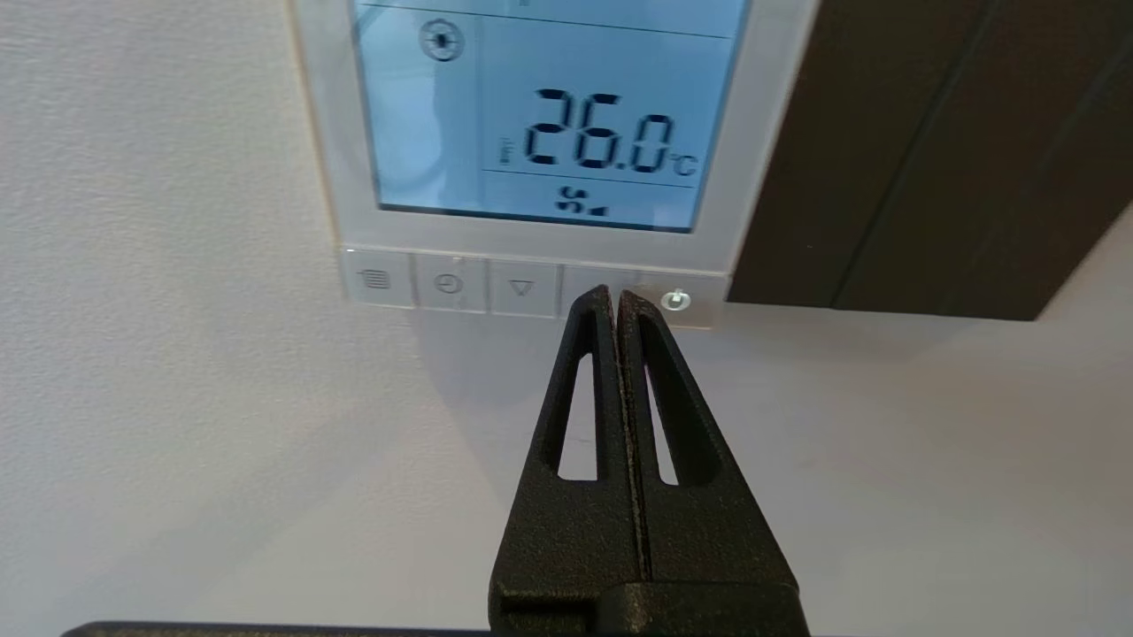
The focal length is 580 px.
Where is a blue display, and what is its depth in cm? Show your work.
Pixel: (544, 100)
Edge pixels: (368, 116), (719, 116)
Span in pixels = 719 − 368 = 351 px
Real span ≈ 6.3 cm
Depth = focal length × real span / span in pixels = 580 × 6.3 / 351 = 10.4 cm
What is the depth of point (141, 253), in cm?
14.0
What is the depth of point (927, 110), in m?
0.108
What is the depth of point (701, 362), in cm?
16.0
